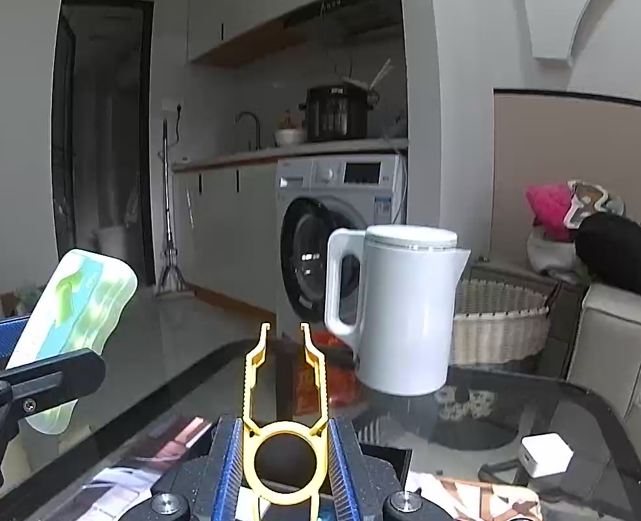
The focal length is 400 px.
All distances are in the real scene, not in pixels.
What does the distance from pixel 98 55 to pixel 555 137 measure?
3266 millimetres

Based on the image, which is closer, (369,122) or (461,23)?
(461,23)

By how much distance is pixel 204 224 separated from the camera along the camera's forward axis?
2384 millimetres

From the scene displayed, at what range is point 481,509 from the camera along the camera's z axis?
304 millimetres

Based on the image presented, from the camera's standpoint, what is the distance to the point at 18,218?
4.604ft

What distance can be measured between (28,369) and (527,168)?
1.763 m

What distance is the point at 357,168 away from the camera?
4.659 ft

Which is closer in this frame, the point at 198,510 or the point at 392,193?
the point at 198,510

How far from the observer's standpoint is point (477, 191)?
4.887 feet

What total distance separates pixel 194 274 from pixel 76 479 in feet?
7.610

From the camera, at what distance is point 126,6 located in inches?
85.77

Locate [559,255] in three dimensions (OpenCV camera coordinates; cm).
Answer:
(78.7, -4.7, 114.6)

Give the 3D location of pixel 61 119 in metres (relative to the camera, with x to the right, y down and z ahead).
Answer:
(-1.872, -1.160, 2.403)

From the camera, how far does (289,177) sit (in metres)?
1.653

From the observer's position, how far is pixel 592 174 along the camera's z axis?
130.7cm

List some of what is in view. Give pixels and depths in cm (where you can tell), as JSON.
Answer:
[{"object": "white kettle", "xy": [402, 307], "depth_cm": 52.9}, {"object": "glass table", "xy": [556, 399]}, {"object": "small white cube", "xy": [546, 453], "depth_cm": 35.6}]

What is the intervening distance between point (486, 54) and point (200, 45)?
6.163ft

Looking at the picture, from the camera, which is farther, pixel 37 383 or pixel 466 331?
pixel 466 331
